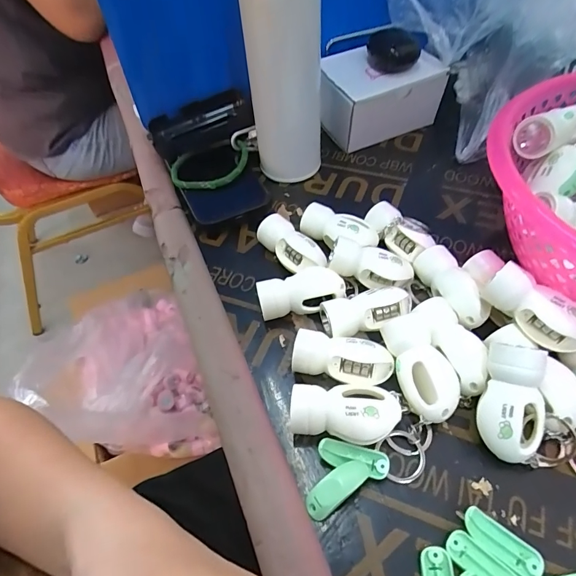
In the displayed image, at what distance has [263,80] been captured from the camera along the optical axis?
14.87 inches

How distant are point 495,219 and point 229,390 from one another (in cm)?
27.8

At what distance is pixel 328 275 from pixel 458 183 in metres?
0.198

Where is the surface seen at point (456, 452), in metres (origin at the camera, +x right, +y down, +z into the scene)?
(0.103, 0.101, 0.243)

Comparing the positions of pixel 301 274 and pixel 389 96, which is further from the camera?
pixel 389 96

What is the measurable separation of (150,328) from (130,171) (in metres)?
0.386

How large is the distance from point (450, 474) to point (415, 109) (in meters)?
0.361

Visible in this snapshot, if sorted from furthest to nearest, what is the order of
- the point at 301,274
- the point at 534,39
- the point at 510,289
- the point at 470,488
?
the point at 534,39, the point at 301,274, the point at 510,289, the point at 470,488

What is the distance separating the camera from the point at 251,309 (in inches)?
12.55

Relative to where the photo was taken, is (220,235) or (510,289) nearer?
(510,289)

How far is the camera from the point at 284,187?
16.17 inches

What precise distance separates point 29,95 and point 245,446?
2.884ft

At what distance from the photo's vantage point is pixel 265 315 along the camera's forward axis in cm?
30.2

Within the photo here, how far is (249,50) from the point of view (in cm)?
35.1

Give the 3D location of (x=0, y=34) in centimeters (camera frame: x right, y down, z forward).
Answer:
(-50.5, -44.6, 69.6)

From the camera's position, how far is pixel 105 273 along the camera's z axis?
55.06 inches

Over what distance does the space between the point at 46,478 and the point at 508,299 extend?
0.952 feet

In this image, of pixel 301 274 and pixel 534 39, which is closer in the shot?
pixel 301 274

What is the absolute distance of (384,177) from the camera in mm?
407

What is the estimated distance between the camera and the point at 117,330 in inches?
32.94

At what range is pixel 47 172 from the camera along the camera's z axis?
90.6 centimetres

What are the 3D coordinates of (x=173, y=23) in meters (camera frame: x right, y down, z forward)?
(-0.103, -0.239, 0.357)

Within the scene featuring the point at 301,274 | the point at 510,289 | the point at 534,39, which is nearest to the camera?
the point at 510,289
